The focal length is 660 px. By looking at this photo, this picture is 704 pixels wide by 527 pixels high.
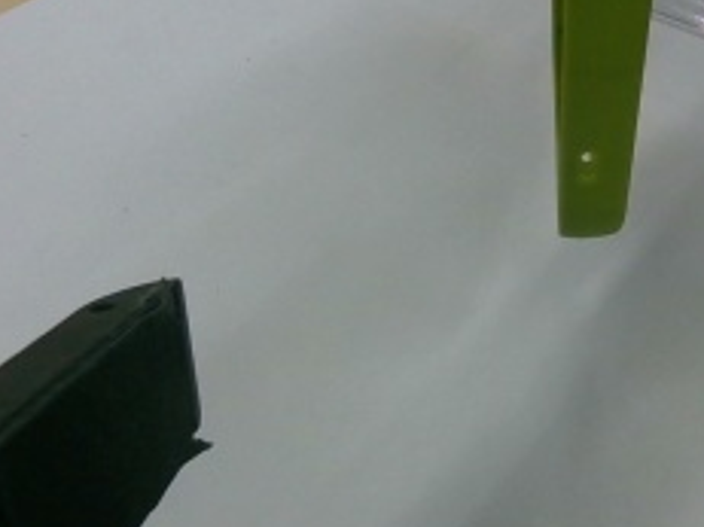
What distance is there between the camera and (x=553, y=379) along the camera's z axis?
0.184 meters

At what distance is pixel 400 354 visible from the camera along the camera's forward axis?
198 millimetres

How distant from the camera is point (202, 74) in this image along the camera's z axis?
0.296m

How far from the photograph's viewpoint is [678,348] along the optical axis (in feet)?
0.599

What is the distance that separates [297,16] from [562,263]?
182mm

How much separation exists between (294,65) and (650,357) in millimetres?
192

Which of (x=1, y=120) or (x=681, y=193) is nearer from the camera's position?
(x=681, y=193)

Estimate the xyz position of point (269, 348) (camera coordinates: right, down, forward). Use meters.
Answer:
(-0.023, 0.026, 0.207)

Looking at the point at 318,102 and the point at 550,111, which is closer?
the point at 550,111

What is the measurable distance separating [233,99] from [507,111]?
113 mm

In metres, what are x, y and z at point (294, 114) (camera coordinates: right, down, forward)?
(-0.022, -0.060, 0.272)

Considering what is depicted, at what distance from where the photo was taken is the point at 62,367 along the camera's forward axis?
0.071 metres

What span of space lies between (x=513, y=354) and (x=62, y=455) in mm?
144

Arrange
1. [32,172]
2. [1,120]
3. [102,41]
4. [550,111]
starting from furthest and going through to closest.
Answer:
1. [102,41]
2. [1,120]
3. [32,172]
4. [550,111]

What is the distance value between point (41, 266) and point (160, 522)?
4.13 inches

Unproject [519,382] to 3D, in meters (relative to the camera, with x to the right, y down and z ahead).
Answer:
(0.049, 0.034, 0.186)

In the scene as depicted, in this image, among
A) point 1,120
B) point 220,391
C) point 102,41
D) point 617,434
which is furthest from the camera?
point 102,41

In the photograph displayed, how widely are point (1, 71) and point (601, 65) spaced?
11.27 inches

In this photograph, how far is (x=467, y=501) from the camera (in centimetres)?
16.9

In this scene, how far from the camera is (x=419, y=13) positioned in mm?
303

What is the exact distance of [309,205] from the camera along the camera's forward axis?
24.0cm

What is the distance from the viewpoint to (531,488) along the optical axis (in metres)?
0.168

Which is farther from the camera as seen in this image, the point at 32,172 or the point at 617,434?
the point at 32,172
